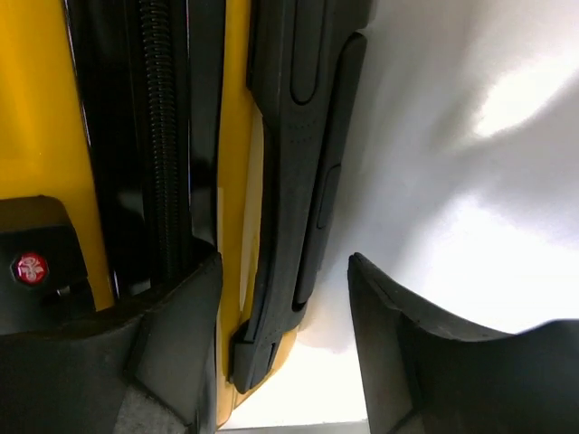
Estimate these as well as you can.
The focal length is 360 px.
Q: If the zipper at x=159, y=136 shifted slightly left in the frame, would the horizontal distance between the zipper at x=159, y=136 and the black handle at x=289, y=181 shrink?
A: No.
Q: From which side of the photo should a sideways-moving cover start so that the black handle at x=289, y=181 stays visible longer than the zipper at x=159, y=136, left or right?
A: Left.
